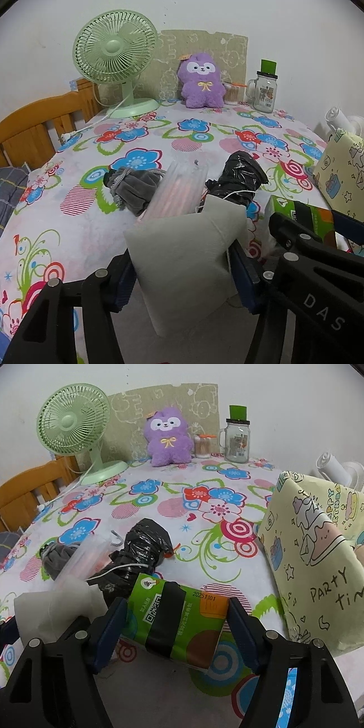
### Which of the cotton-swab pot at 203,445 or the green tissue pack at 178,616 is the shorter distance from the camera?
The green tissue pack

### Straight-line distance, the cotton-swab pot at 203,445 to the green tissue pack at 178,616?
20.9 inches

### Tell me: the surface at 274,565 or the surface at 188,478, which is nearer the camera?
The surface at 274,565

